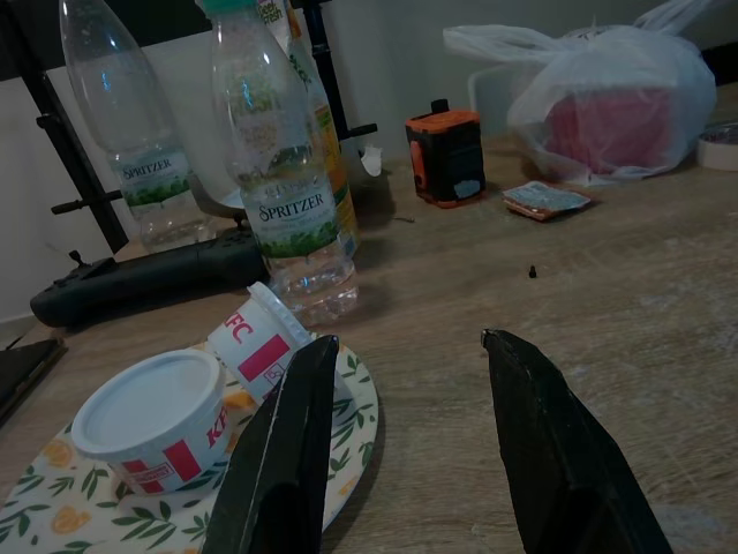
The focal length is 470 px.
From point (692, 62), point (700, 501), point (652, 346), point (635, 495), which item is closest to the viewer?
point (635, 495)

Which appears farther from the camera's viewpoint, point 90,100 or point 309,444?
point 90,100

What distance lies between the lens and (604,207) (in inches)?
13.94

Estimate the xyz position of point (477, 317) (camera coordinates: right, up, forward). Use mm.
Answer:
(64, -26, 264)

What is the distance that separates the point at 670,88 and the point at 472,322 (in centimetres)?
27.3

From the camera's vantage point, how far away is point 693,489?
0.488 ft

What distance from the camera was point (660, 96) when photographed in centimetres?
36.3

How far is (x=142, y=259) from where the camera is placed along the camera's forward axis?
1.259 feet

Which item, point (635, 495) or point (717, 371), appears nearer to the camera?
point (635, 495)

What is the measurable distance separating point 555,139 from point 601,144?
0.038m

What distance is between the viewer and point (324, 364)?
0.299ft

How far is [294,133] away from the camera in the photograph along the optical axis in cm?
25.2

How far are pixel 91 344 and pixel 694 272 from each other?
401 millimetres

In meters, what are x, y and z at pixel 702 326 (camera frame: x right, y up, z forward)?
(0.161, -0.025, 0.217)

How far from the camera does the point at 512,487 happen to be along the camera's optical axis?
0.285ft

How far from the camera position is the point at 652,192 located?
36.0 cm

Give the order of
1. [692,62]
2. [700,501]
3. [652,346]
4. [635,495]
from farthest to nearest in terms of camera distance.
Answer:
[692,62], [652,346], [700,501], [635,495]

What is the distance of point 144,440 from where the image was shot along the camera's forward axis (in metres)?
0.179

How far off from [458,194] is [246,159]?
0.221 m

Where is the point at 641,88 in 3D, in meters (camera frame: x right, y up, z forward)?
(0.222, 0.150, 0.365)

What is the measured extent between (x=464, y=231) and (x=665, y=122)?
187mm

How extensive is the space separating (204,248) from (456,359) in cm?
22.4
